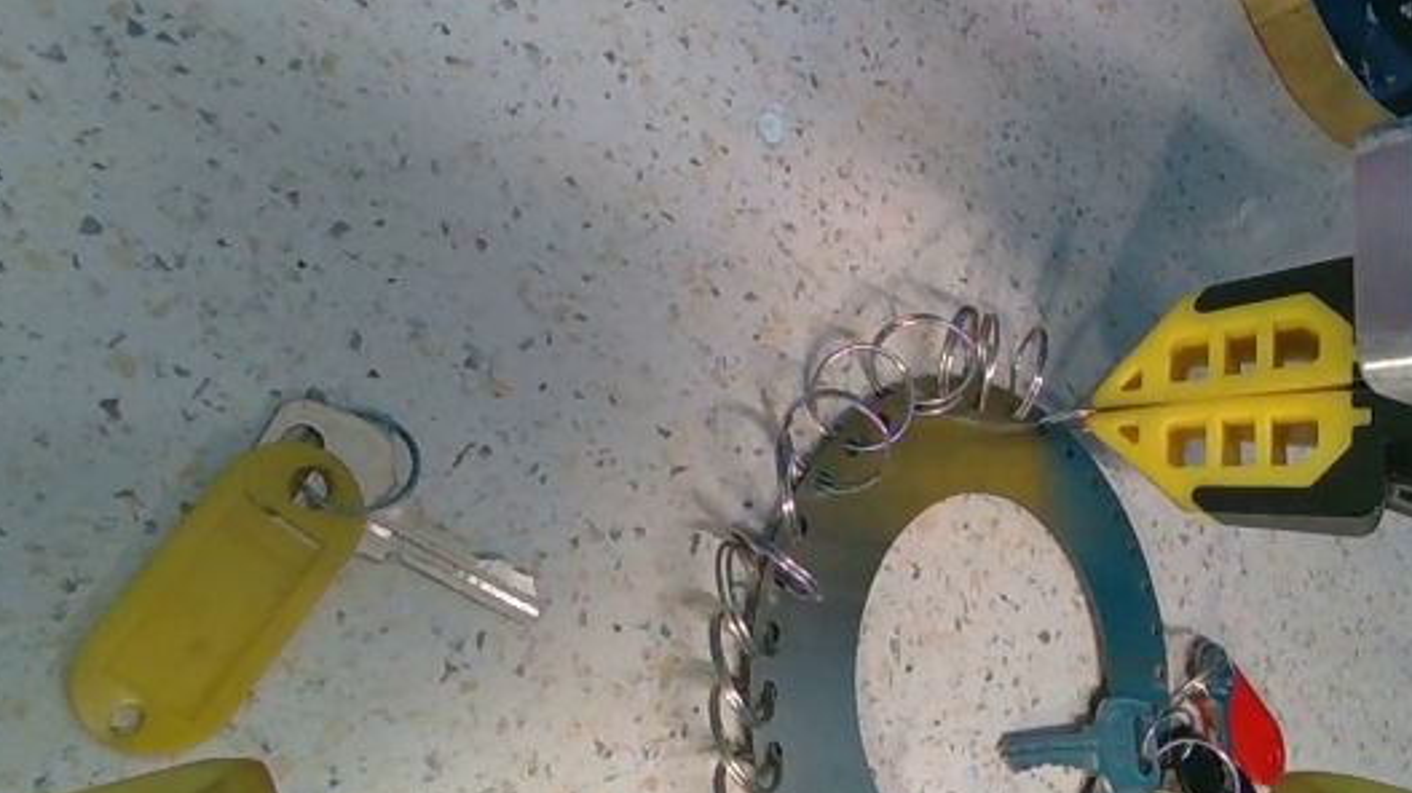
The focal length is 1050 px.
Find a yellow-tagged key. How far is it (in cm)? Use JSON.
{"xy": [207, 614], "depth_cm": 14.6}
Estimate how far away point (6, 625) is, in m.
0.134
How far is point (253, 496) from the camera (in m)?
0.151
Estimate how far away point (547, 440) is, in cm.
18.5
